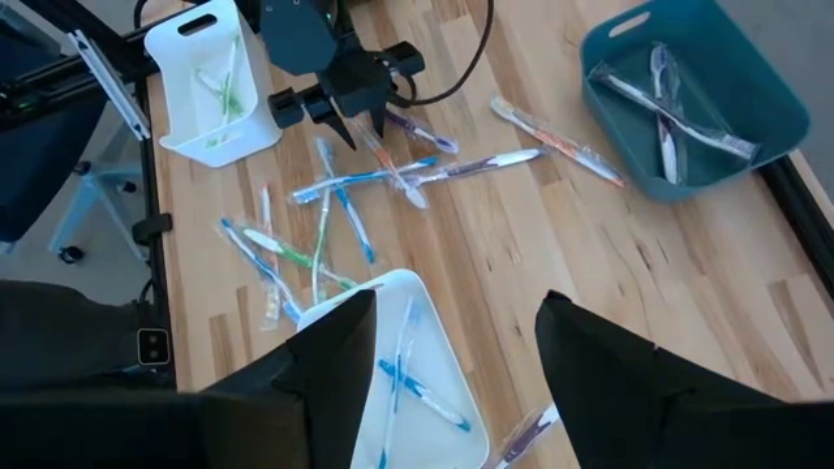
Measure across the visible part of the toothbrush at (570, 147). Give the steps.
True size: about 18.2 cm
Edge pixels: (491, 101), (623, 179)
Apparent size = sqrt((623 - 491)^2 + (179 - 101)^2) = 153 px
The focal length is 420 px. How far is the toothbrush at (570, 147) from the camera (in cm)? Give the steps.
Depth = focal length * true size / apparent size = 420 * 18.2 / 153 = 50.0 cm
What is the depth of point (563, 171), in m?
0.495
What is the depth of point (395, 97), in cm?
53.8
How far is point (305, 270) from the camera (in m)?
0.524
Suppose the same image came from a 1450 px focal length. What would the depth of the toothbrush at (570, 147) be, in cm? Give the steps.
Depth = focal length * true size / apparent size = 1450 * 18.2 / 153 = 172.5 cm
